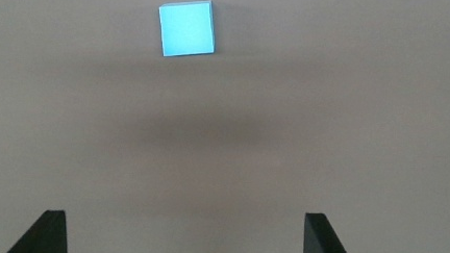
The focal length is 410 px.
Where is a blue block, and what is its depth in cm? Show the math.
Position in the image: (186, 26)
Edge pixels: (185, 2), (189, 54)
Span in pixels = √((189 − 185)² + (54 − 2)²) = 52 px
Actual span ≈ 6.2 cm
Distance = focal length × actual span / span in pixels = 410 × 6.2 / 52 = 48.9 cm
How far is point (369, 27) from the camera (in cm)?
53.7
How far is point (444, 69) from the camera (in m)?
0.549
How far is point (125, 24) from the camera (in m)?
0.538
